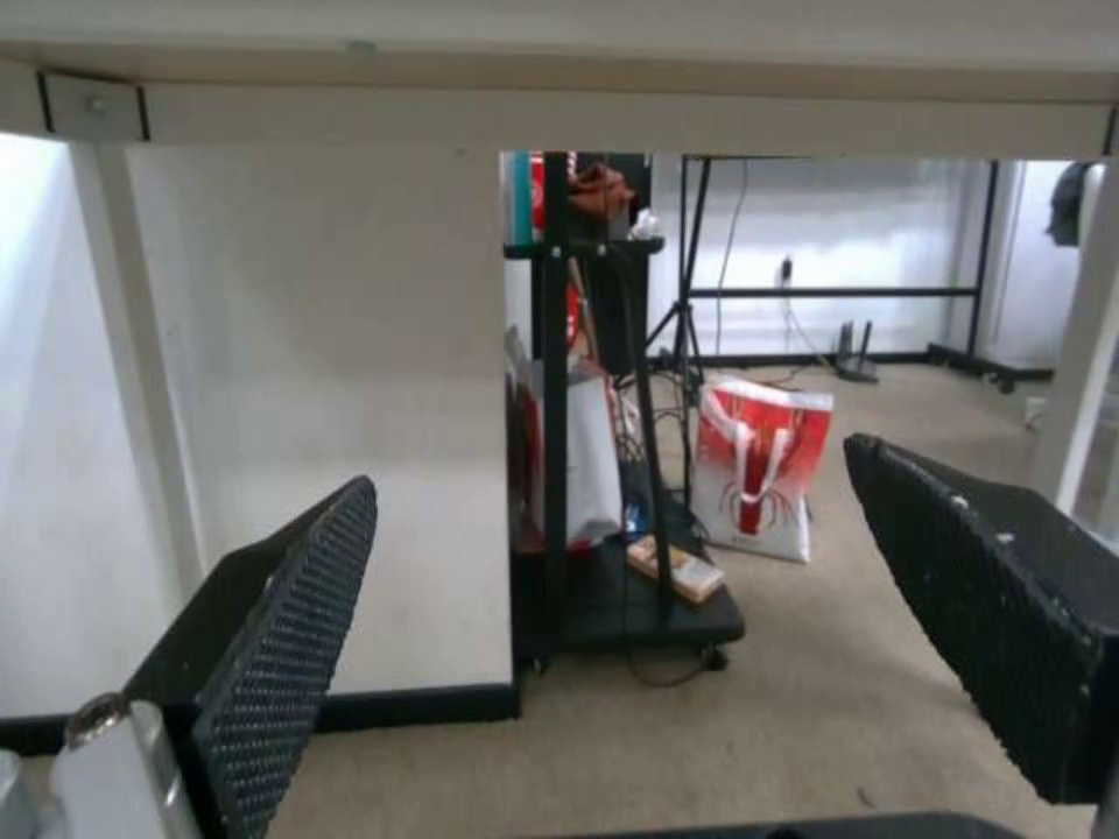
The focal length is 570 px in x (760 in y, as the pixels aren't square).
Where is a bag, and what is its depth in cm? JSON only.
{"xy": [759, 435], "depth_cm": 127.8}
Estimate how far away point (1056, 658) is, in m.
0.069
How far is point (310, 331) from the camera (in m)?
0.748
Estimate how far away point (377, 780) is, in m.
0.812
